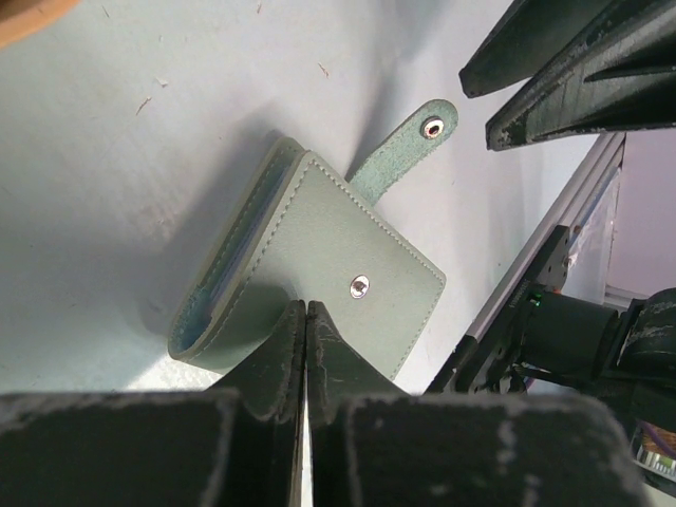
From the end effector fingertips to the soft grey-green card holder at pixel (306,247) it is 2.1 centimeters.
